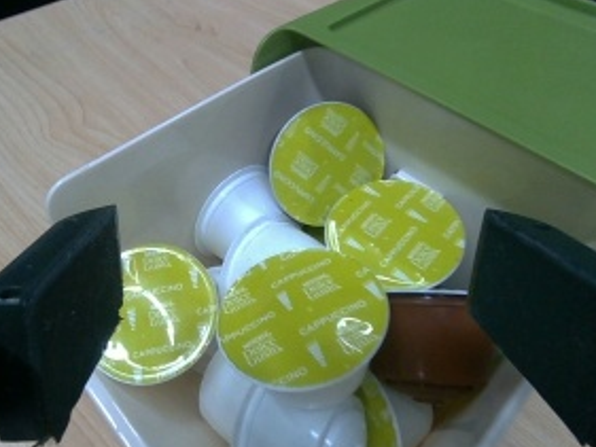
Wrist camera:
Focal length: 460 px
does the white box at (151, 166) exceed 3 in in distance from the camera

Yes.

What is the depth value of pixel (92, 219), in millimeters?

Approximately 84 mm.

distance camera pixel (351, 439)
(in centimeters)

Approximately 15.4 cm.

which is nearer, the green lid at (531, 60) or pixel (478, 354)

Pixel (478, 354).

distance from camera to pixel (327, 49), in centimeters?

Approximately 18.6 cm.

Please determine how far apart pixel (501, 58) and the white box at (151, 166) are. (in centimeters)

Approximately 14.2 cm.

